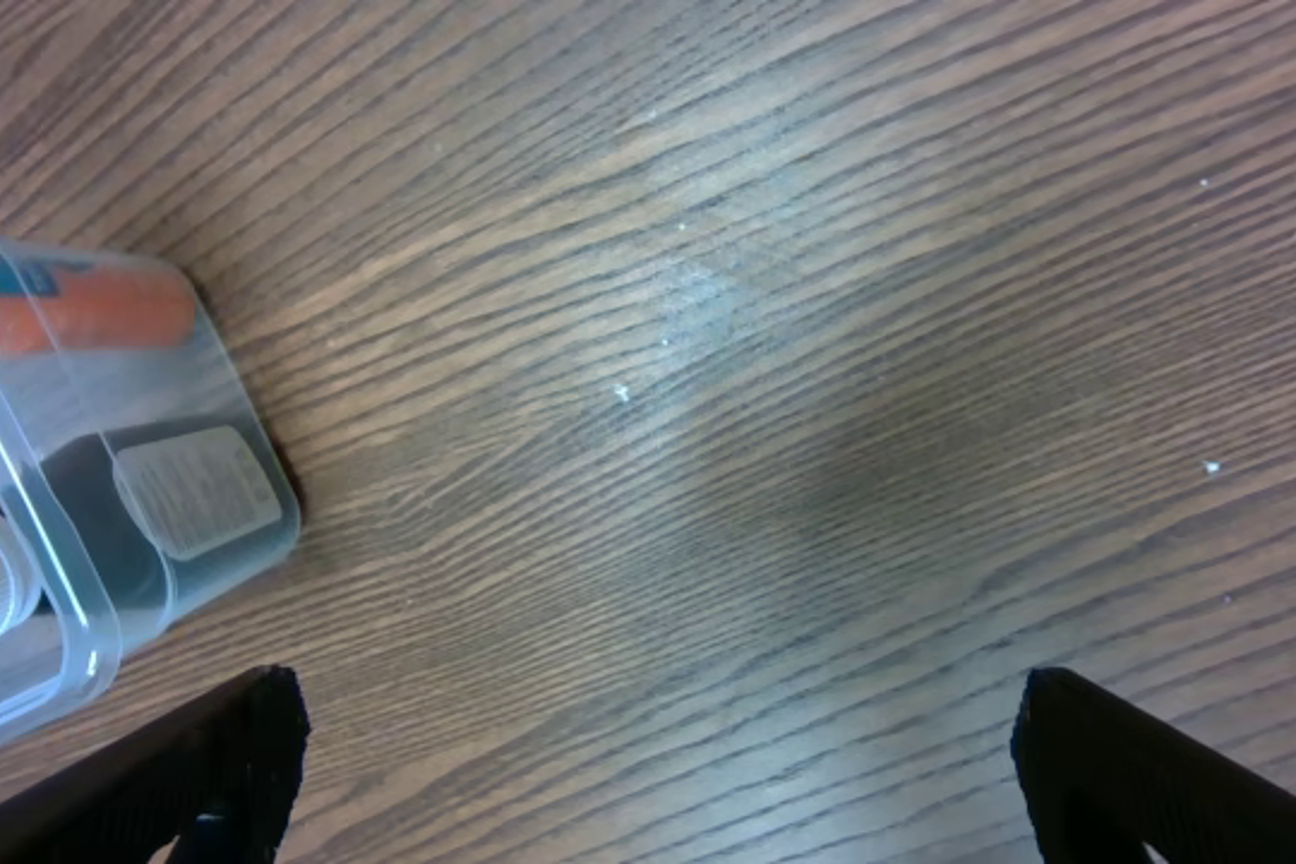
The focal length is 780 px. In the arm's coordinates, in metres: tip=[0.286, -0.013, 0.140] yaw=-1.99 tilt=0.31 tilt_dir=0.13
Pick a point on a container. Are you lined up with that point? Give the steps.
Container: pixel (75, 433)
Going straight down, the gripper lands at: (730, 463)
Error right in the picture ≈ -0.160 m
Error up in the picture ≈ 0.016 m
Picture right, in the arm's axes = (cos(yaw), sin(yaw)) = (cos(-1.99), sin(-1.99)) = (-0.407, -0.913)
Picture up, in the arm's axes = (-sin(yaw), cos(yaw)) = (0.913, -0.407)
Move = error right · picture right + error up · picture up = -0.160 · (-0.407, -0.913) + 0.016 · (0.913, -0.407) = (0.080, 0.140) m
New position = tip + move = (0.286, -0.013) + (0.080, 0.140) = (0.366, 0.127) m
Length of the move = √(0.080² + 0.140²) = 0.161 m
Lined up (within 0.02 m)? 0.161 ≥ 0.02, so no
